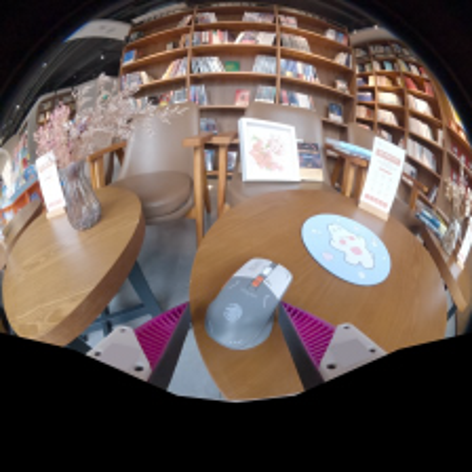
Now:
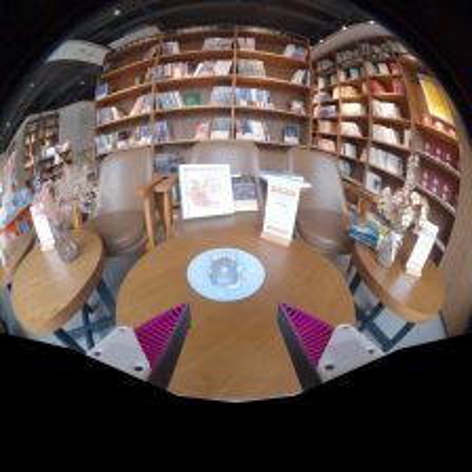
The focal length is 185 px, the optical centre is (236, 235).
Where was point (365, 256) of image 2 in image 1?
[436, 241]
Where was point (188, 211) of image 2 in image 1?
[250, 172]
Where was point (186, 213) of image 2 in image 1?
[247, 175]
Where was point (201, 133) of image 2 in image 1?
[241, 101]
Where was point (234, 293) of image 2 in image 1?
[374, 274]
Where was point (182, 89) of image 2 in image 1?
[221, 56]
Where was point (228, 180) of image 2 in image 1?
[294, 143]
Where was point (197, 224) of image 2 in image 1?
[259, 188]
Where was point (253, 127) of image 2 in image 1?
[300, 99]
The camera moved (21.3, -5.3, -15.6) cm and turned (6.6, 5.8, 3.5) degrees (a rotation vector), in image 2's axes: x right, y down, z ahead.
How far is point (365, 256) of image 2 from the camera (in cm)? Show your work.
Match in image 1: (436, 241)
Lens distortion: too large to triangulate
Depth: about 54.9 cm
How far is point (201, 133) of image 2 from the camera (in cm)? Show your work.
Match in image 1: (241, 101)
Lens distortion: too large to triangulate
Depth: about 186.0 cm
